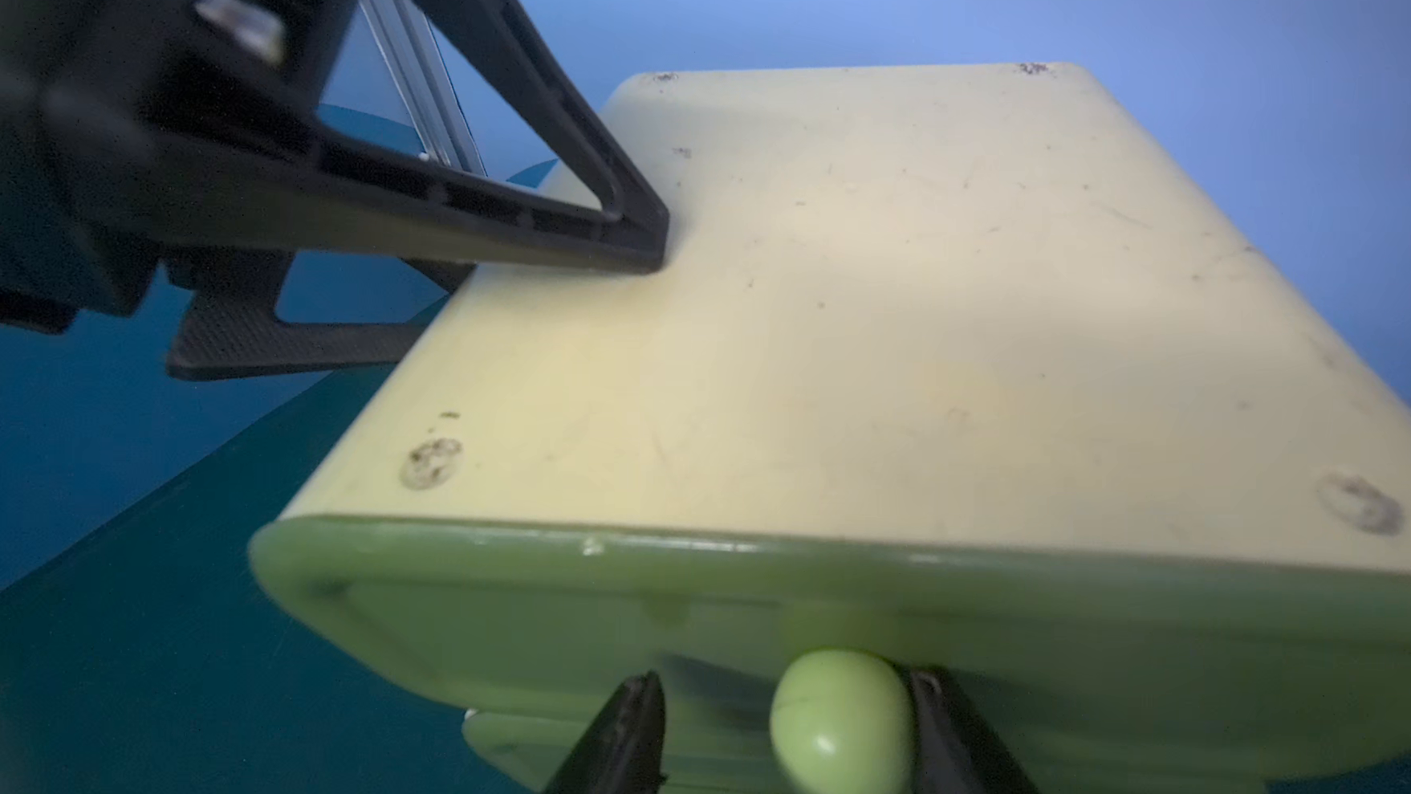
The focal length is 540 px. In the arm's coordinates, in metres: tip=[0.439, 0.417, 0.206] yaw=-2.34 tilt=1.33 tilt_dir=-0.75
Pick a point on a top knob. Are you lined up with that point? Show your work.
Top knob: pixel (841, 730)
Where the gripper would land, going straight down: (765, 728)
Offset right in the picture ≈ 0.012 m
Offset up in the picture ≈ -0.007 m
Picture right, in the arm's axes = (cos(yaw), sin(yaw)) = (cos(-2.34), sin(-2.34)) = (-0.696, -0.718)
Picture up, in the arm's axes = (-sin(yaw), cos(yaw)) = (0.718, -0.696)
Move = offset right × picture right + offset up × picture up = 0.012 × (-0.696, -0.718) + (-0.007) × (0.718, -0.696) = (-0.013, -0.004) m
Goal = tip + move = (0.439, 0.417) + (-0.013, -0.004) = (0.426, 0.413) m
Distance to move = √((-0.013)² + (-0.004)²) = 0.014 m
Lined up (within 0.02 m)? 0.014 < 0.02, so yes
